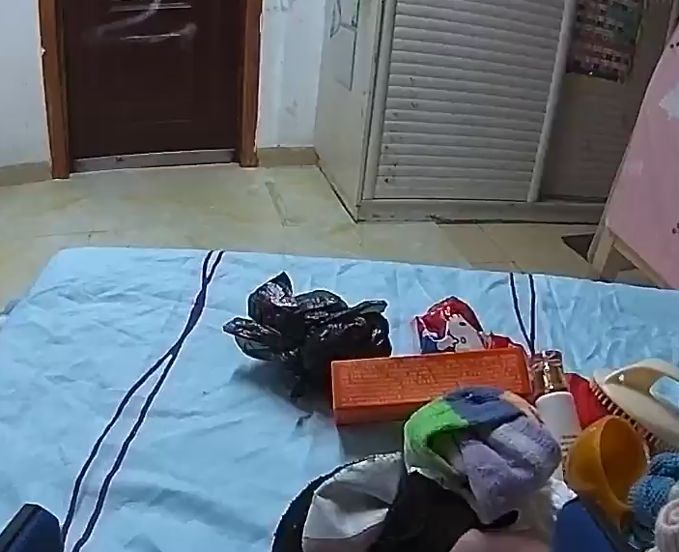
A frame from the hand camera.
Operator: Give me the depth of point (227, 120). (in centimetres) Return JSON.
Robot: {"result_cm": 251.3}
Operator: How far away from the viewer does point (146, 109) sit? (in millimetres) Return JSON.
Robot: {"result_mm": 2388}
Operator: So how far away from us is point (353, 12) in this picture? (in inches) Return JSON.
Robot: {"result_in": 78.2}
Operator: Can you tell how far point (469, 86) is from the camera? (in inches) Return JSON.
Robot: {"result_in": 79.9}
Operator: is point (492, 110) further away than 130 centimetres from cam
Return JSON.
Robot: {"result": true}
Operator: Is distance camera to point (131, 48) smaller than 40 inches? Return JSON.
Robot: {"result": false}
